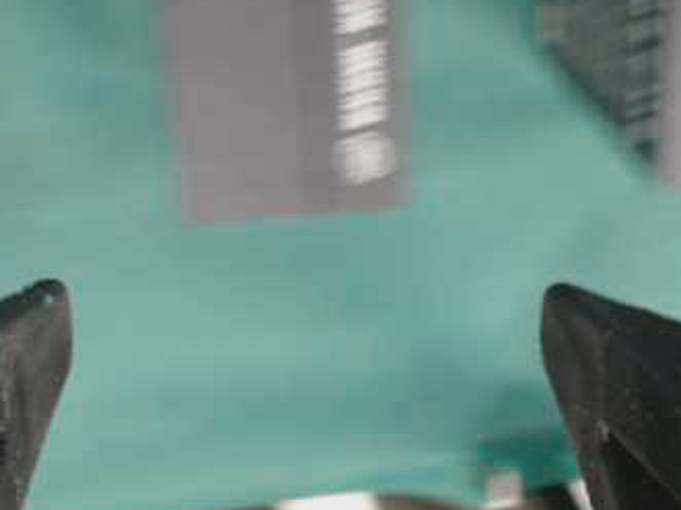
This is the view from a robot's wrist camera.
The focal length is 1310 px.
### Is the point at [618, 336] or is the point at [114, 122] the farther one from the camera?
the point at [114, 122]

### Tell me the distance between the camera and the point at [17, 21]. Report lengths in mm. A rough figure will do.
354 mm

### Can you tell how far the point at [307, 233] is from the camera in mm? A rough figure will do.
404 mm

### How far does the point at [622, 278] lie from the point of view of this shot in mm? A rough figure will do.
435 mm

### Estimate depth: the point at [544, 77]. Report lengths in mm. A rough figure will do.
394 mm

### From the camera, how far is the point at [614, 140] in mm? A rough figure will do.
409 mm

